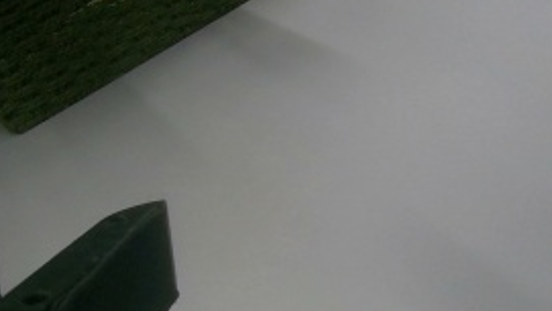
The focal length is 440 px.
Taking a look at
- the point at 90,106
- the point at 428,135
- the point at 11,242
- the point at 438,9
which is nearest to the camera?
the point at 428,135

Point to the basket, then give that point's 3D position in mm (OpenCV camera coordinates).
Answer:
(86, 17), at (-161, -118, 410)

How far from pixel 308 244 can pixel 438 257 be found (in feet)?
0.229

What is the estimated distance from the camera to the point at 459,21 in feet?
1.121

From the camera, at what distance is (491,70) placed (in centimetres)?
29.2

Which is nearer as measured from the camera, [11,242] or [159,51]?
[11,242]

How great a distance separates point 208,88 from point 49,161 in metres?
0.140

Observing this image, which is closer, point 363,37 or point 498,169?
point 498,169

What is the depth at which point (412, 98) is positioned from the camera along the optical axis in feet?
0.973

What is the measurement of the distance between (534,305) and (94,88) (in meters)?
0.401

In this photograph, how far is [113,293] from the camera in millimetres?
73

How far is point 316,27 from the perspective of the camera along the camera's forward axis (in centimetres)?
39.9

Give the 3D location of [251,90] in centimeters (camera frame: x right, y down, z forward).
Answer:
(-1.8, -5.1, 36.1)

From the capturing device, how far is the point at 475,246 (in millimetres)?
207

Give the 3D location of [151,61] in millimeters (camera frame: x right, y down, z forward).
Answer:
(-117, -88, 446)

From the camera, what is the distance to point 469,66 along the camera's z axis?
0.990 feet

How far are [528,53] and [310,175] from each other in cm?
17.3

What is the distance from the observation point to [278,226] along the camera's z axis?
255 mm
